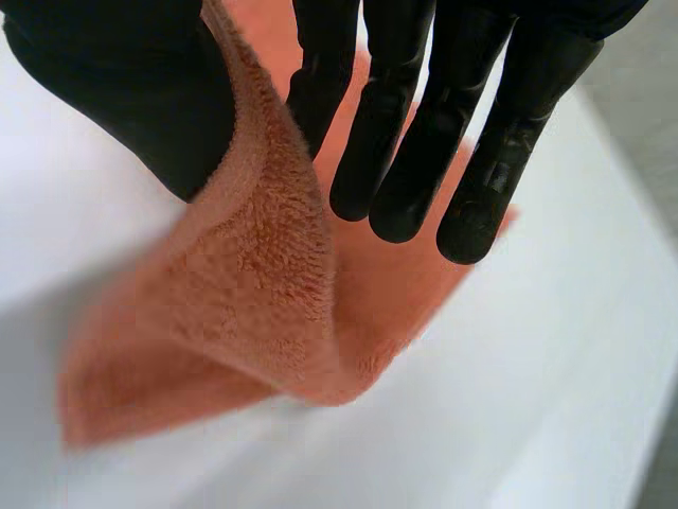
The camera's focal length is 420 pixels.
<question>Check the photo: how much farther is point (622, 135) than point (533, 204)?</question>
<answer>about 0.093 meters</answer>
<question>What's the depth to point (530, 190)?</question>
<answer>about 0.524 meters</answer>
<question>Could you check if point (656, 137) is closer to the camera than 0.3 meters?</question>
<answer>no</answer>
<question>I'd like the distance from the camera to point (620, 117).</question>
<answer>about 0.605 meters</answer>
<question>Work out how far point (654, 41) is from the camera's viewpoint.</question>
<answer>about 0.548 meters</answer>
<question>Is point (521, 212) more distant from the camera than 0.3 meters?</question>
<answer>yes</answer>
